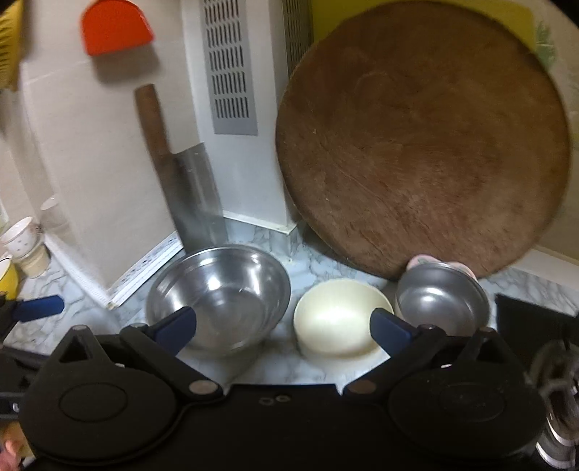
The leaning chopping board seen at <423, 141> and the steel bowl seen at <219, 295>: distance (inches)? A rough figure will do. Going straight from the leaning chopping board seen at <423, 141> to the steel bowl seen at <219, 295> covers 14 in.
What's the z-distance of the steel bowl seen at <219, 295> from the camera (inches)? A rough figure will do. From where the picture was taken, the steel bowl seen at <219, 295> is about 16 in away.
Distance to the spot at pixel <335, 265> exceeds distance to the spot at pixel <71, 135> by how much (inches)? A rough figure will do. With the spot at pixel <71, 135> set to zero depth, the spot at pixel <335, 265> sits at 9 in.
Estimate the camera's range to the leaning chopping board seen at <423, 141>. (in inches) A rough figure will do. The z-distance from the camera to the leaning chopping board seen at <423, 141> is 10 in.
